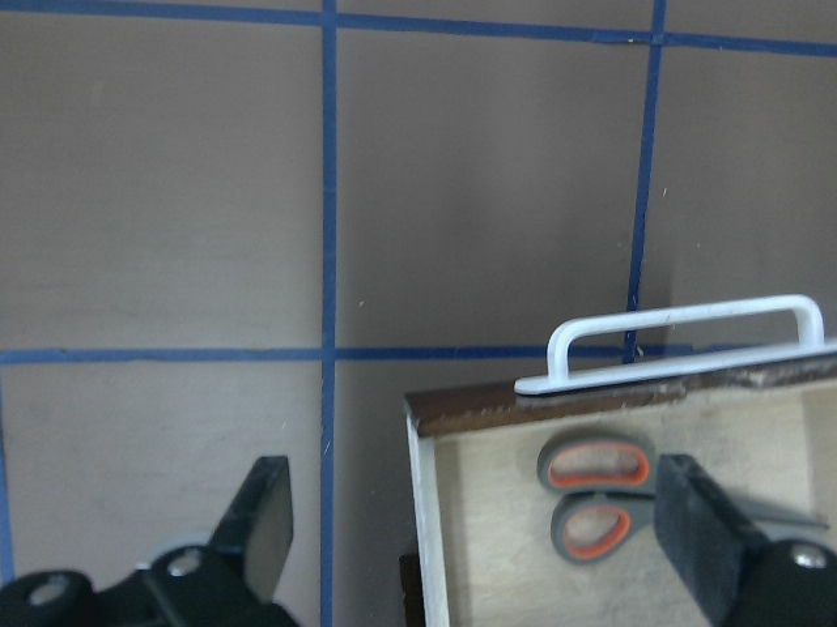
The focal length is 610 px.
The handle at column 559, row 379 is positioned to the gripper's right.
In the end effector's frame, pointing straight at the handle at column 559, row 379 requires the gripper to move down.
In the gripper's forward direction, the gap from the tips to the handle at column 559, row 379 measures 172 mm.
